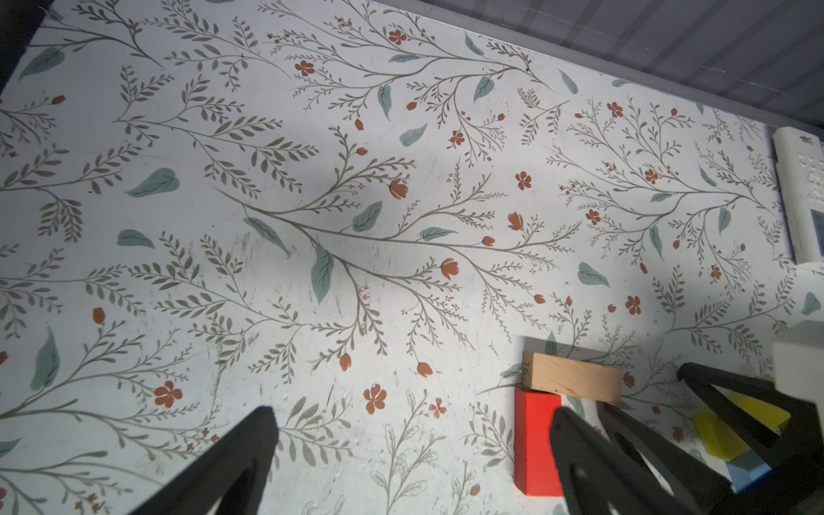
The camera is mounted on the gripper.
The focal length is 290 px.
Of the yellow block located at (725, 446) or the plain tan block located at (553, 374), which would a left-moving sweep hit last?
the plain tan block
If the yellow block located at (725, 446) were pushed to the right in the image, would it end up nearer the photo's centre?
no
